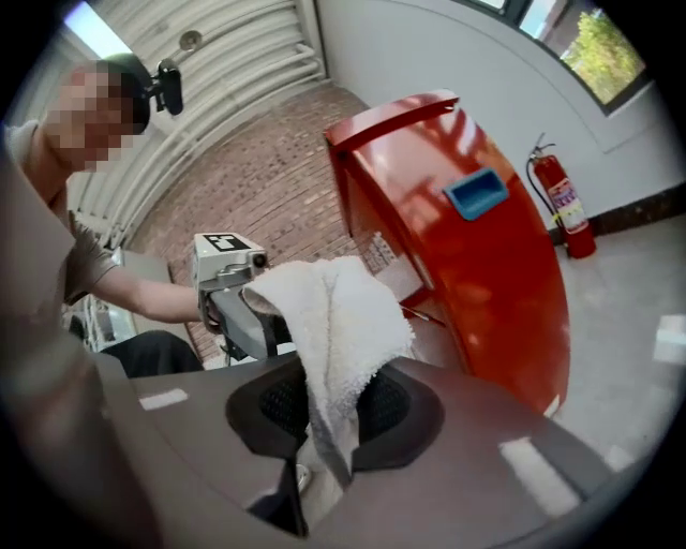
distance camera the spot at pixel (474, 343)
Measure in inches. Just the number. 4.4
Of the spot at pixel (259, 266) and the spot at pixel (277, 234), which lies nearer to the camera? spot at pixel (259, 266)
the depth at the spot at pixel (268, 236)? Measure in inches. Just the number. 47.3
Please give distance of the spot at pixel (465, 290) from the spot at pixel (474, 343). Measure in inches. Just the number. 2.0
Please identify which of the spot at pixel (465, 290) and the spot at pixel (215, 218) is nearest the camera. spot at pixel (465, 290)
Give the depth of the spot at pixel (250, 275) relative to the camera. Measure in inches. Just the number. 6.9
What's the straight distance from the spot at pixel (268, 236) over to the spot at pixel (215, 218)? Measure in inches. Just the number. 24.8
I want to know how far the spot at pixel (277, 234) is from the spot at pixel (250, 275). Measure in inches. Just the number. 44.2
